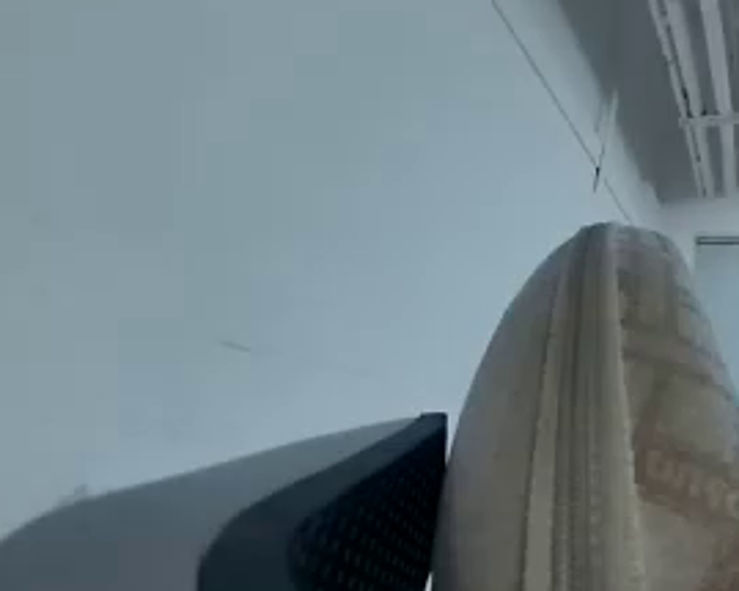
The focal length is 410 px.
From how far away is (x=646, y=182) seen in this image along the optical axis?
7.006 ft

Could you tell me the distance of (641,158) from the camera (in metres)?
2.03

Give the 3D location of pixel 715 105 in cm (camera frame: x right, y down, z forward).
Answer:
(165.3, -94.8, 141.9)

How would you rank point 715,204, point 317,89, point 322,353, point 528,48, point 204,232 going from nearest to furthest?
point 204,232, point 317,89, point 322,353, point 528,48, point 715,204

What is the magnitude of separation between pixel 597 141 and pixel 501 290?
37.96 inches

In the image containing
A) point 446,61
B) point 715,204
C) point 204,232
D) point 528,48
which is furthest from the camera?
point 715,204

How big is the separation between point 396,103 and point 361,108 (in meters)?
0.10

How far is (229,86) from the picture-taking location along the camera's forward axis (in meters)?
0.65

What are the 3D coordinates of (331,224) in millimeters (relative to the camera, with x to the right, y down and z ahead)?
(-74, -130, 809)

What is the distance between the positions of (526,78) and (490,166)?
0.37 metres

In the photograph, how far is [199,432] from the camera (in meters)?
0.69

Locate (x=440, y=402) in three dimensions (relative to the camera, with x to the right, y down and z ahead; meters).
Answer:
(0.165, 0.269, 1.046)

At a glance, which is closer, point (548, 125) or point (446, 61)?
point (446, 61)

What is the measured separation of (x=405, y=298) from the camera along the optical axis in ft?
3.10

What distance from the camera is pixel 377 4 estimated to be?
0.78 m

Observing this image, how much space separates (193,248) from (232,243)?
0.06 meters

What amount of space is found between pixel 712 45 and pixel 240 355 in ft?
6.45

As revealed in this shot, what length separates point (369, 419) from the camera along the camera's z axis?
904 mm

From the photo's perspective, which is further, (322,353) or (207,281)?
(322,353)

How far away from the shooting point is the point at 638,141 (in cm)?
196.2

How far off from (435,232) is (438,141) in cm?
21.8

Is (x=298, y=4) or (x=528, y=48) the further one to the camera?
(x=528, y=48)

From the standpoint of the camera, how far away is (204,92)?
0.63 metres
